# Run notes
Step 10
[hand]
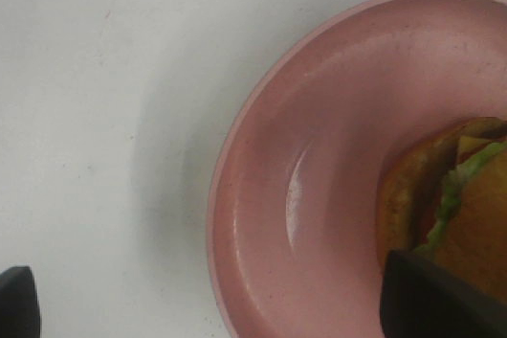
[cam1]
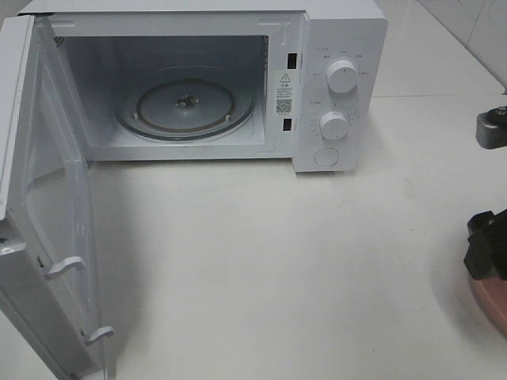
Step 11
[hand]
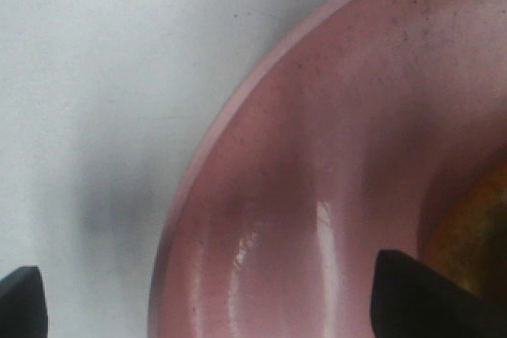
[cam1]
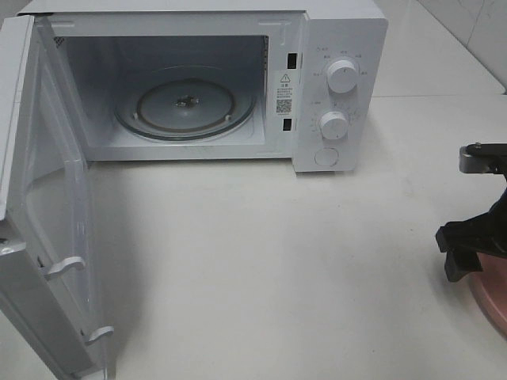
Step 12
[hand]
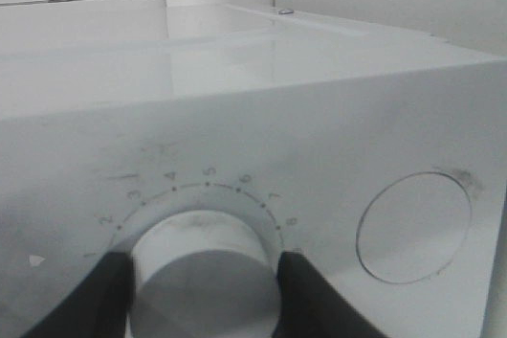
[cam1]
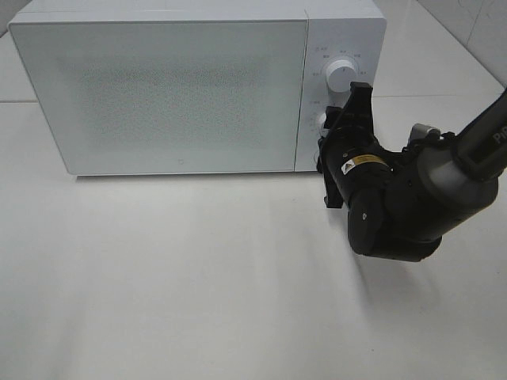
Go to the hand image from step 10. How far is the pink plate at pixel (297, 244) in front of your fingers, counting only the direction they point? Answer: 0.110 metres.
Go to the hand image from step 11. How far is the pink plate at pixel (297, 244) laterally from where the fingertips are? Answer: Right: 0.030 metres.
